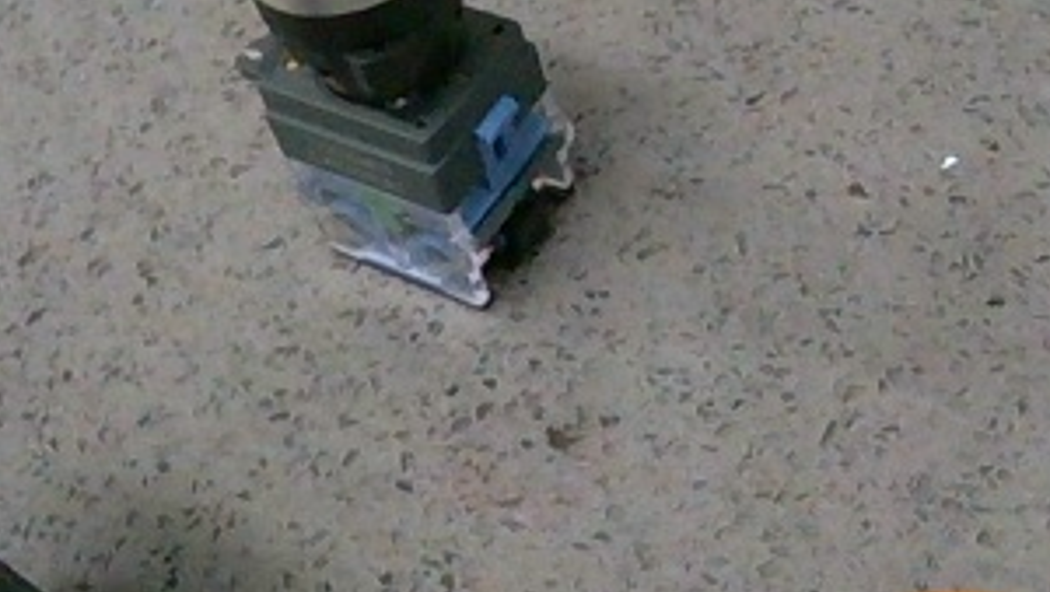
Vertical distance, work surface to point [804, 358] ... 0 cm
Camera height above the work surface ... 18 cm
